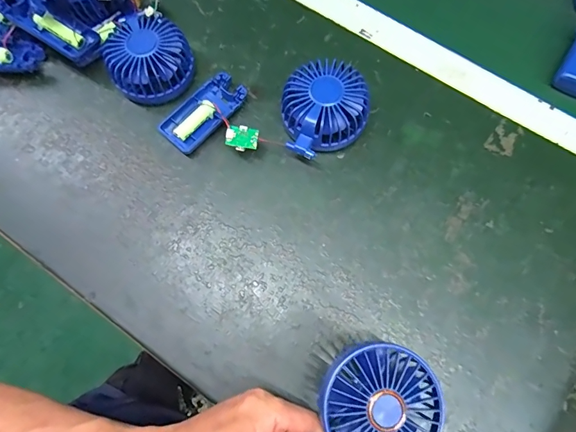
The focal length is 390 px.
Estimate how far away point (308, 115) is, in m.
0.366
